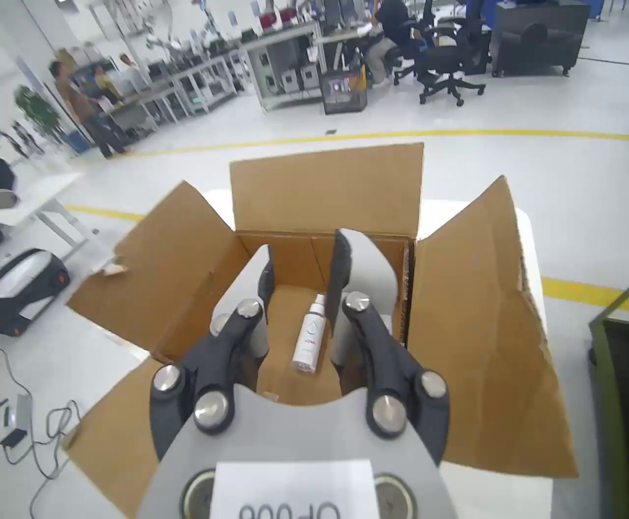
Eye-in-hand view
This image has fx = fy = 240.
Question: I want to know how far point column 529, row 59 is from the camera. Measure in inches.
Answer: 82.0 inches.

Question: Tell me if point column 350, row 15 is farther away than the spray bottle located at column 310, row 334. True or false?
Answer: True.

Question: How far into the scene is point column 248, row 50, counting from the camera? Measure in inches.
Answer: 115.2 inches.

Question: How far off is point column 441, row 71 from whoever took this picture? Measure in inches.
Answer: 82.7 inches.

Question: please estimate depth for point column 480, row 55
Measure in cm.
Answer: 230.3 centimetres.

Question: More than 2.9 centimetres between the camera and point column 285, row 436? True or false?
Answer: True.

